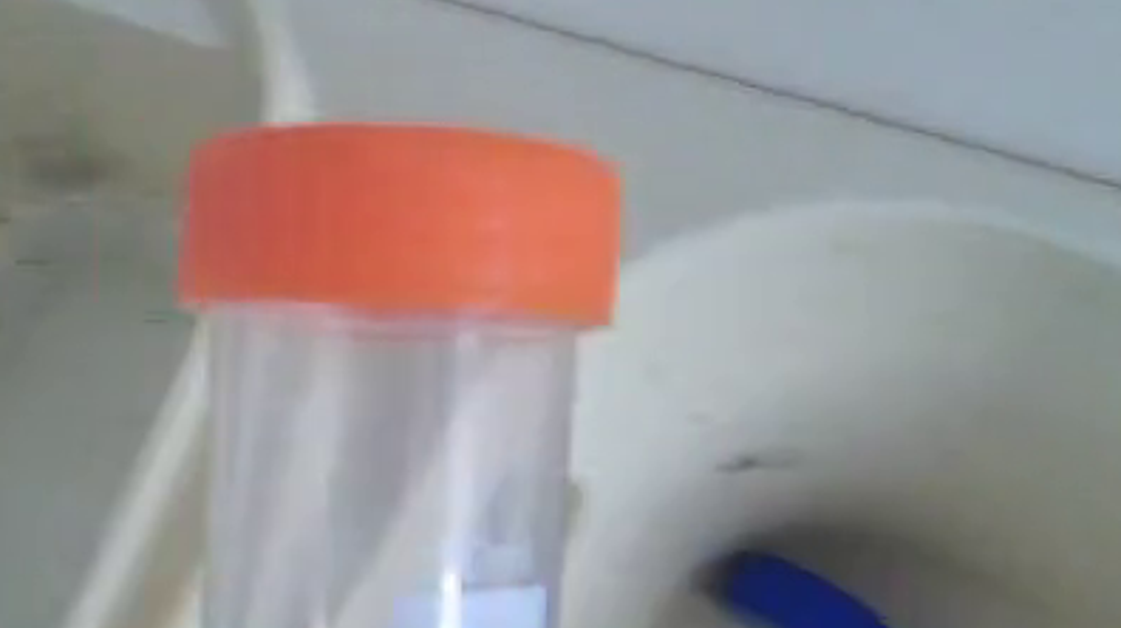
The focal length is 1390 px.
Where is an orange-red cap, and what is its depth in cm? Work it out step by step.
Position in the image: (360, 219)
Endpoints: (188, 209), (618, 231)
Size in pixels = √((618 - 188)² + (231 - 209)²) = 431 px
True size ≈ 3.0 cm
Distance = focal length × true size / size in pixels = 1390 × 3.0 / 431 = 9.7 cm
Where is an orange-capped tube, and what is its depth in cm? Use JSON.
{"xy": [400, 284], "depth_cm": 8.8}
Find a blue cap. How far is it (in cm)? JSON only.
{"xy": [819, 618], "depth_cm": 27.0}
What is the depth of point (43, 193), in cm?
37.7
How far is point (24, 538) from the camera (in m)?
0.357
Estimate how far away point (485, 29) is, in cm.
34.8
